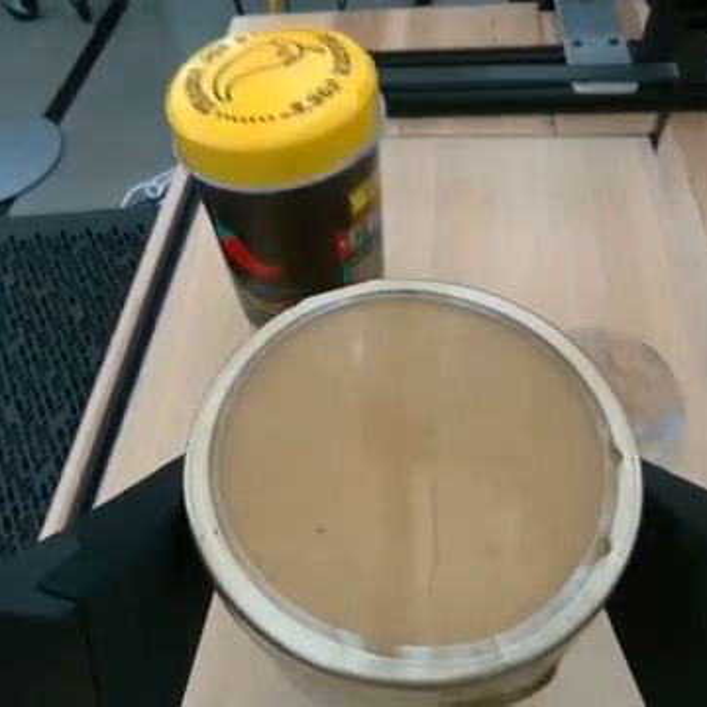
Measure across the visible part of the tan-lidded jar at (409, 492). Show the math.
True span ≈ 5.6 cm
Endpoints: (185, 492), (643, 492)
Apparent span = 643 − 185 = 458 px
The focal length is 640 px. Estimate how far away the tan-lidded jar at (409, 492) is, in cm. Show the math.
Depth = focal length × true span / apparent span = 640 × 5.6 / 458 = 7.8 cm
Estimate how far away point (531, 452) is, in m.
0.083
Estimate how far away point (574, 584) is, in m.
0.070
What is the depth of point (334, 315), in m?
0.093
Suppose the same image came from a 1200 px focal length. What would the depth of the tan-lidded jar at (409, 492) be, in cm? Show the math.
Depth = focal length × true span / apparent span = 1200 × 5.6 / 458 = 14.7 cm
